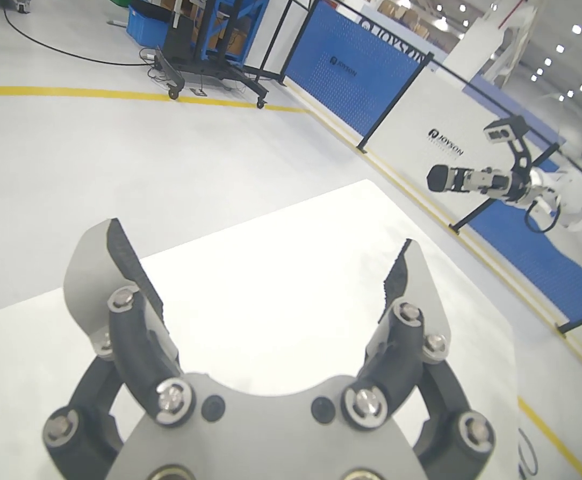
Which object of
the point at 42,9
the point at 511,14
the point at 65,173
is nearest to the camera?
the point at 65,173

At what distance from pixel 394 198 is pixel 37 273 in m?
2.800

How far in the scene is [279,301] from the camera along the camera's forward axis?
35.9 centimetres

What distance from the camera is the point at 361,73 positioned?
2.934 metres

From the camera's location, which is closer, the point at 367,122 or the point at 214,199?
the point at 214,199

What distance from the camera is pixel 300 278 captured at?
409 millimetres

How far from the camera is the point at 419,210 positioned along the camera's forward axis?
112.37 inches

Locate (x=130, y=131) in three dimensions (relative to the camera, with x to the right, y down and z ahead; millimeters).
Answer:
(-903, -610, 1335)

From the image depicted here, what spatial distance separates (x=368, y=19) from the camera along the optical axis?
9.049 ft

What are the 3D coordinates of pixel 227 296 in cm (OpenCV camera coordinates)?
(-7.9, 7.0, 31.9)

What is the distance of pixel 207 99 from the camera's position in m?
2.063

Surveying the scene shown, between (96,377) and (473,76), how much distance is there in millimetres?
5118

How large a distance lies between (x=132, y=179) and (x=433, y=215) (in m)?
2.980

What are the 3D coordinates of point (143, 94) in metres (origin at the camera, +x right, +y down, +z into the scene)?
(-1.023, -1.015, 1.634)

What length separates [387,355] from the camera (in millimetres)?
73

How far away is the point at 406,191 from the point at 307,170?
59.41 inches

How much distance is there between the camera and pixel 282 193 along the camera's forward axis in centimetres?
171.1

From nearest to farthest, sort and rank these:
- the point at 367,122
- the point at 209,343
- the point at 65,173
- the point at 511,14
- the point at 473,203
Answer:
the point at 209,343, the point at 65,173, the point at 473,203, the point at 367,122, the point at 511,14

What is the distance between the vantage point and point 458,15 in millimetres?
4193

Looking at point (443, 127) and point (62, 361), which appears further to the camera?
point (443, 127)

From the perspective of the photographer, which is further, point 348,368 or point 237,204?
point 237,204

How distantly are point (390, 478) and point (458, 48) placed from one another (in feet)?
17.410

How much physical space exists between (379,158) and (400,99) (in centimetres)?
67.6
